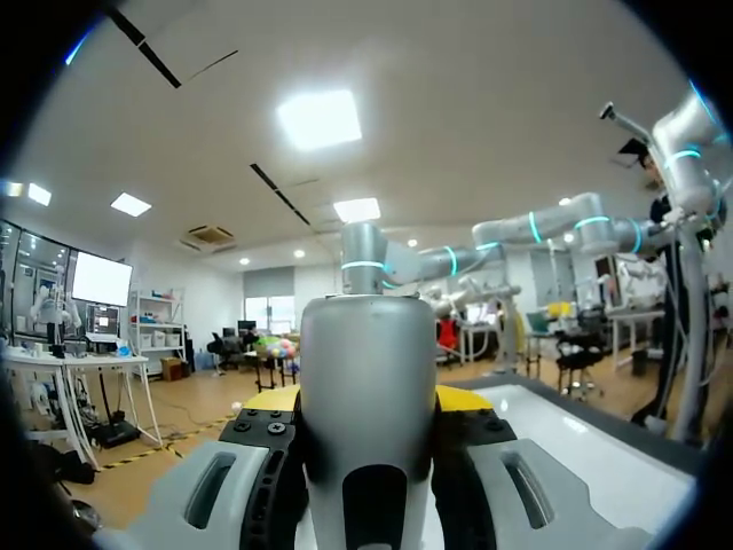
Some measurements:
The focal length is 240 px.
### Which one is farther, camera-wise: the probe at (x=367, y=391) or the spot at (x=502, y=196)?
the spot at (x=502, y=196)

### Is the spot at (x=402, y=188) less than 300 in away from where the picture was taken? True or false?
true

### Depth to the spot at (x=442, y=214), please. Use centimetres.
371 cm

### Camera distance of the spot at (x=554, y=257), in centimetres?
391 cm

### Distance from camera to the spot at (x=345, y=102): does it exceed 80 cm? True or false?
true

